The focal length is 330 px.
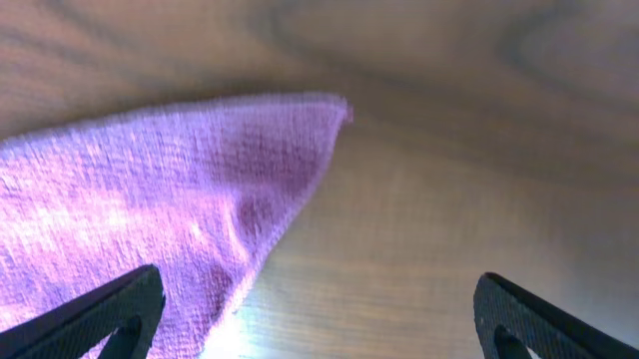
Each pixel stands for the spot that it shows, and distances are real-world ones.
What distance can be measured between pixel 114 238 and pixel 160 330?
53 mm

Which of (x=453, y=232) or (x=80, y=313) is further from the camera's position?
(x=453, y=232)

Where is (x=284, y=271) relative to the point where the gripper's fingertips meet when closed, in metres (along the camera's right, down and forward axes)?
(-0.017, 0.015, 0.078)

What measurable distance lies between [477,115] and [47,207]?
0.749 feet

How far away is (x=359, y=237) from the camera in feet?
0.57

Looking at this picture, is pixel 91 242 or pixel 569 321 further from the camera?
pixel 91 242

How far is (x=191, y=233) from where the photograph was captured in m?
0.17

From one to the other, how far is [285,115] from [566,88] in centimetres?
15.8

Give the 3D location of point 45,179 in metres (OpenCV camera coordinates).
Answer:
(-0.134, 0.001, 0.159)

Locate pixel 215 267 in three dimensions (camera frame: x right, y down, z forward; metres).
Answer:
(-0.053, 0.047, 0.169)

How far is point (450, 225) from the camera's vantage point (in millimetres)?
178

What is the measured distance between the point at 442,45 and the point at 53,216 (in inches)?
8.63

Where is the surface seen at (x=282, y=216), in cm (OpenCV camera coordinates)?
(-1.8, 2.0, 17.0)

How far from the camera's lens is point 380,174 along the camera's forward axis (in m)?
0.17

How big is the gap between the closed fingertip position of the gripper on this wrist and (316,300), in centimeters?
8.6

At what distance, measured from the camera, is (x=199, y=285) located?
16.8cm

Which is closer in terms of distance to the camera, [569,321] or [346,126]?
[569,321]

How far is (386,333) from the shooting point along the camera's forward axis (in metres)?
0.18

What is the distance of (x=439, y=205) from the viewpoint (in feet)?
0.58

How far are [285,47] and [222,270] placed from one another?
120mm

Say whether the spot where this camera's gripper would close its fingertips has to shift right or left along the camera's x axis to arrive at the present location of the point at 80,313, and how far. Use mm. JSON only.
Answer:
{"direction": "left", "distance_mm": 48}

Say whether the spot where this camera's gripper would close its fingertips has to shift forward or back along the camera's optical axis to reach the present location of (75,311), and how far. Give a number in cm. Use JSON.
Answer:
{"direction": "back", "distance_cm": 2.9}

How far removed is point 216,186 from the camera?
165 mm

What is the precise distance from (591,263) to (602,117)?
0.09 meters

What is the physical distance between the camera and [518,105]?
0.18m
